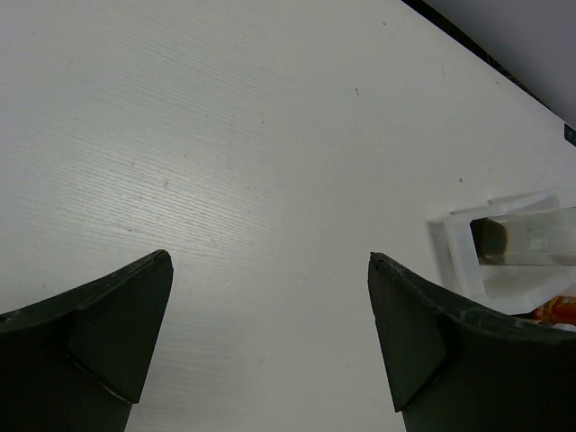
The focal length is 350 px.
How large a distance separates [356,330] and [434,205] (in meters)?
0.20

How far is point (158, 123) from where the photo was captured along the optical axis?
31.9 centimetres

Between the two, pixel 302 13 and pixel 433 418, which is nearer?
pixel 433 418

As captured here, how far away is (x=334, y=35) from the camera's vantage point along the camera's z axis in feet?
1.39

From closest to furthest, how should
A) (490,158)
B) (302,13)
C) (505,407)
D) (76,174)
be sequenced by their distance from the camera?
(505,407), (76,174), (302,13), (490,158)

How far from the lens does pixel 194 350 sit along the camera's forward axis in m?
0.31

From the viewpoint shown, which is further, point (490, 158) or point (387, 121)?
point (490, 158)

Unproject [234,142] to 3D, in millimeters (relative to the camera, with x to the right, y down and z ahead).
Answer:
(-46, -76, 351)

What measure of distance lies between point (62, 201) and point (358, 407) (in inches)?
13.95

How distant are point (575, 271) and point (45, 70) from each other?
644 millimetres

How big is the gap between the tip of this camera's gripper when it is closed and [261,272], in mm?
203

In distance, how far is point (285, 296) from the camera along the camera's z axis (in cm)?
35.8

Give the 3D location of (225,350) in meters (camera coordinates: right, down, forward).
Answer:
(-0.051, 0.121, 0.324)

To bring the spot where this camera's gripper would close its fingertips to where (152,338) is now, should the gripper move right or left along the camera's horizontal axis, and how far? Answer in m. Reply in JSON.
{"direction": "left", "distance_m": 0.042}

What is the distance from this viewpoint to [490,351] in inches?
2.44

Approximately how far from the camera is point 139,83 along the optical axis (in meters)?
0.32

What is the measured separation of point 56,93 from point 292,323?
0.29 meters

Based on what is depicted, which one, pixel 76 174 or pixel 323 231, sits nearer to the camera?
pixel 76 174

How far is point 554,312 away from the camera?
0.45m

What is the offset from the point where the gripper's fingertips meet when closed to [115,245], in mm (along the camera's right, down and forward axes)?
(-132, 5, 143)

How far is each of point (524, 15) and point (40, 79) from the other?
2.058 ft

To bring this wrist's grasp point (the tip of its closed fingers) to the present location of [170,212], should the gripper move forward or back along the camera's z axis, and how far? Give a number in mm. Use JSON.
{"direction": "forward", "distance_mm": 166}

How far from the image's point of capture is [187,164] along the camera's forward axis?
0.33 meters

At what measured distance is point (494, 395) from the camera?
0.207 ft

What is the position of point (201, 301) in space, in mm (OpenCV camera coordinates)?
(-72, 75, 319)

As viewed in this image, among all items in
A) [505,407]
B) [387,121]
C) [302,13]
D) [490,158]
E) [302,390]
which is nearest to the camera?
[505,407]
